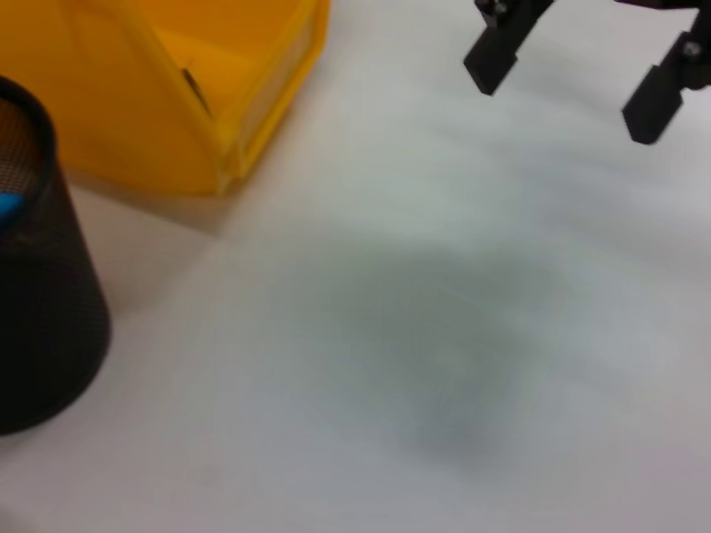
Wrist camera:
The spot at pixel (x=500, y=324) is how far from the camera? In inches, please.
It's roughly 11.9 in from the lens.
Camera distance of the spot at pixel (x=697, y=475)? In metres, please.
The camera is 0.270 m from the spot at pixel (x=697, y=475).
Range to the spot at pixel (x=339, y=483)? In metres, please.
Looks like 0.253 m.
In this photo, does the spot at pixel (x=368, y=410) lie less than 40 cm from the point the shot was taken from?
Yes.
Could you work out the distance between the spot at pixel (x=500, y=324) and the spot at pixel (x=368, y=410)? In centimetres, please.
7.4 cm
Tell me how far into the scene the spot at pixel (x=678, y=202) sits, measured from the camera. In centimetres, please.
I'd say 35.9 cm.
